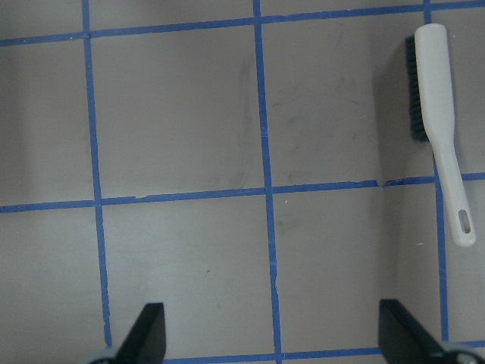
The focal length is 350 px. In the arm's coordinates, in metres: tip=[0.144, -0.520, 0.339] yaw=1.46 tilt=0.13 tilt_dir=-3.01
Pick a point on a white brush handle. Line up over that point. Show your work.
White brush handle: at (430, 37)
Where the gripper would land: (261, 230)
Offset right in the image ≈ 0.218 m
Offset up in the image ≈ 0.249 m
Image right, in the arm's axes = (cos(yaw), sin(yaw)) = (cos(1.46), sin(1.46)) = (0.111, 0.994)
Image up, in the arm's axes = (-sin(yaw), cos(yaw)) = (-0.994, 0.111)
Move = offset right * image right + offset up * image up = 0.218 * (0.111, 0.994) + 0.249 * (-0.994, 0.111) = (-0.223, 0.244) m
Goal = tip + move = (0.144, -0.520) + (-0.223, 0.244) = (-0.079, -0.276) m
Length of the move = sqrt((-0.223)^2 + 0.244^2) = 0.331 m
Lined up before moving (within 0.02 m)? 0.331 >= 0.02, so no
